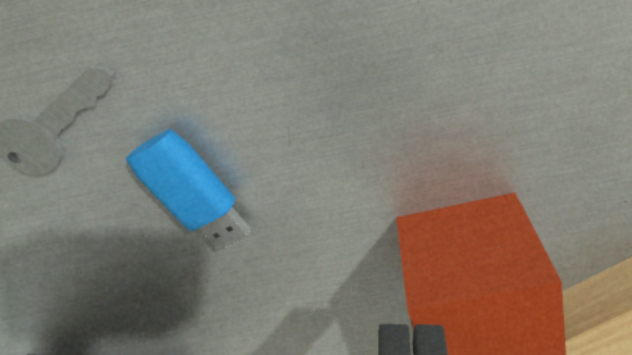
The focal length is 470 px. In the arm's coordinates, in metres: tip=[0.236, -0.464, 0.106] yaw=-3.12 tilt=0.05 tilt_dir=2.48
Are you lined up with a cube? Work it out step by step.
Cube: pixel (486, 292)
Spot straight below the gripper: (395, 212)
Error right in the image ≈ 0.021 m
Error up in the image ≈ 0.004 m
Image right, in the arm's axes = (cos(yaw), sin(yaw)) = (cos(-3.12), sin(-3.12)) = (-1.000, -0.022)
Image up, in the arm's axes = (-sin(yaw), cos(yaw)) = (0.022, -1.000)
Move = error right × image right + error up × image up = 0.021 × (-1.000, -0.022) + 0.004 × (0.022, -1.000) = (-0.021, -0.004) m
Goal = tip + move = (0.236, -0.464) + (-0.021, -0.004) = (0.215, -0.468) m
Distance to move = √((-0.021)² + (-0.004)²) = 0.021 m
Lined up (within 0.02 m)? 0.021 ≥ 0.02, so no
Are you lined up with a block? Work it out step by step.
Block: pixel (612, 336)
Spot straight below the gripper: (395, 212)
Error right in the image ≈ 0.075 m
Error up in the image ≈ -0.039 m
Image right, in the arm's axes = (cos(yaw), sin(yaw)) = (cos(-3.12), sin(-3.12)) = (-1.000, -0.022)
Image up, in the arm's axes = (-sin(yaw), cos(yaw)) = (0.022, -1.000)
Move = error right × image right + error up × image up = 0.075 × (-1.000, -0.022) + (-0.039) × (0.022, -1.000) = (-0.076, 0.037) m
Goal = tip + move = (0.236, -0.464) + (-0.076, 0.037) = (0.160, -0.427) m
Distance to move = √((-0.076)² + 0.037²) = 0.085 m
Lined up (within 0.02 m)? 0.085 ≥ 0.02, so no
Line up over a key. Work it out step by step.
Key: pixel (48, 126)
Spot straight below the gripper: (395, 212)
Error right in the image ≈ -0.103 m
Error up in the image ≈ 0.034 m
Image right, in the arm's axes = (cos(yaw), sin(yaw)) = (cos(-3.12), sin(-3.12)) = (-1.000, -0.022)
Image up, in the arm's axes = (-sin(yaw), cos(yaw)) = (0.022, -1.000)
Move = error right × image right + error up × image up = -0.103 × (-1.000, -0.022) + 0.034 × (0.022, -1.000) = (0.104, -0.032) m
Goal = tip + move = (0.236, -0.464) + (0.104, -0.032) = (0.340, -0.496) m
Distance to move = √(0.104² + (-0.032)²) = 0.109 m
Lined up already (within 0.02 m)? 0.109 ≥ 0.02, so no
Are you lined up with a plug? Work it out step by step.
Plug: pixel (189, 189)
Spot straight below the gripper: (395, 212)
Error right in the image ≈ -0.063 m
Error up in the image ≈ 0.016 m
Image right, in the arm's axes = (cos(yaw), sin(yaw)) = (cos(-3.12), sin(-3.12)) = (-1.000, -0.022)
Image up, in the arm's axes = (-sin(yaw), cos(yaw)) = (0.022, -1.000)
Move = error right × image right + error up × image up = -0.063 × (-1.000, -0.022) + 0.016 × (0.022, -1.000) = (0.063, -0.015) m
Goal = tip + move = (0.236, -0.464) + (0.063, -0.015) = (0.299, -0.479) m
Distance to move = √(0.063² + (-0.015)²) = 0.065 m
Lined up (within 0.02 m)? 0.065 ≥ 0.02, so no
